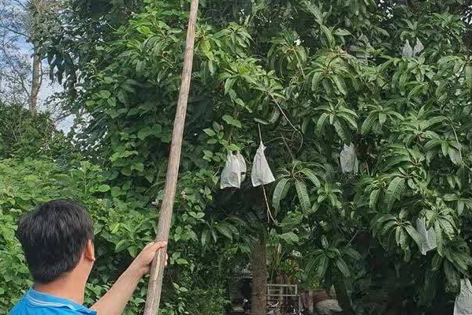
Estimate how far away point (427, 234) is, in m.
3.762
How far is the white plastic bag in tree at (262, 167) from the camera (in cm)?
399.0
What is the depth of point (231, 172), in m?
3.934
